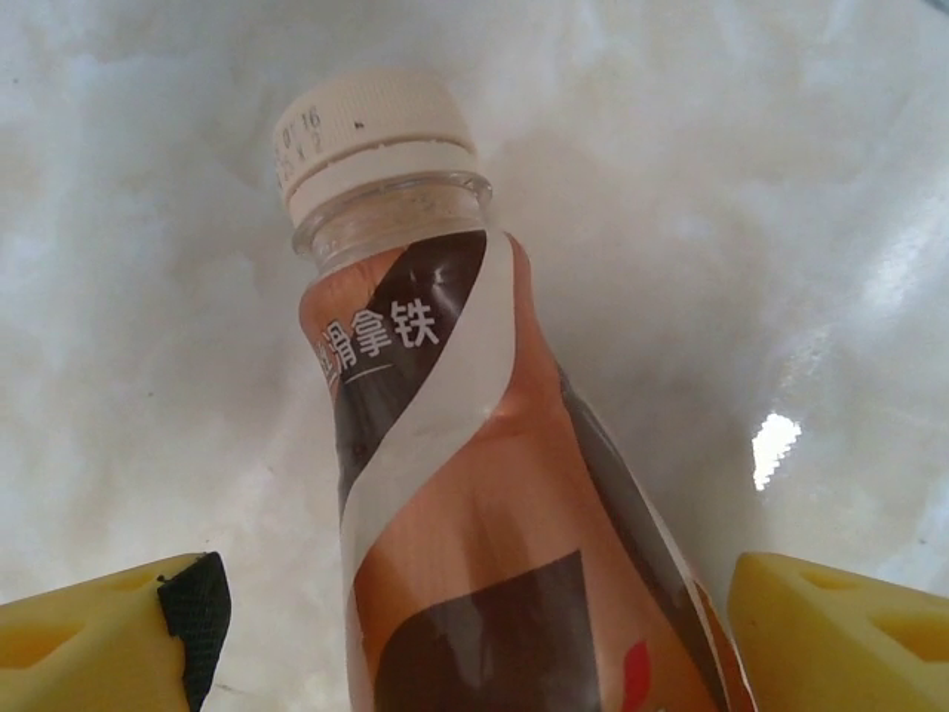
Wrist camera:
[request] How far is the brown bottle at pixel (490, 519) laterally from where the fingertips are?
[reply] right 0.1 centimeters
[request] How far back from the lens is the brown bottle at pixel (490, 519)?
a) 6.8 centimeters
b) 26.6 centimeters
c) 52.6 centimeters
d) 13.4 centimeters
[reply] a)
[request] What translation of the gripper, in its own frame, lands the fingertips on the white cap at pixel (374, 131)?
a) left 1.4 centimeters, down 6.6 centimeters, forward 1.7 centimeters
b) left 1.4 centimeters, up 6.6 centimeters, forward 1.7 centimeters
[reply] b)
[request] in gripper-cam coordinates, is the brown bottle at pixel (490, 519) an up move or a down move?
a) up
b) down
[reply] a)
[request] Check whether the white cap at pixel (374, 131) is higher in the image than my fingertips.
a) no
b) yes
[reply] b)
